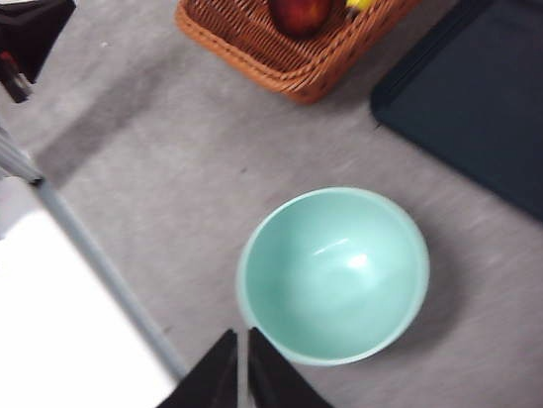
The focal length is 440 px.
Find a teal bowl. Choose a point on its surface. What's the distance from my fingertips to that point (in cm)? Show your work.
Where the fingertips would meet: pixel (243, 343), depth ≈ 12.3 cm
Teal bowl: pixel (334, 269), depth ≈ 34.3 cm
Forward = object depth - fingertip depth = 34.3 - 12.3 = 22.0 cm
Right of the fingertips ≈ 7.2 cm
Down from the fingertips ≈ -0.4 cm
Total distance = sqrt(forward^2 + right^2 + down^2) = sqrt(22.0^2 + 7.2^2 + (-0.4)^2) = 23.2 cm
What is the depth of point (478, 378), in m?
0.28
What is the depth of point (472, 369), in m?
0.29
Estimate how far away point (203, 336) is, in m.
0.36
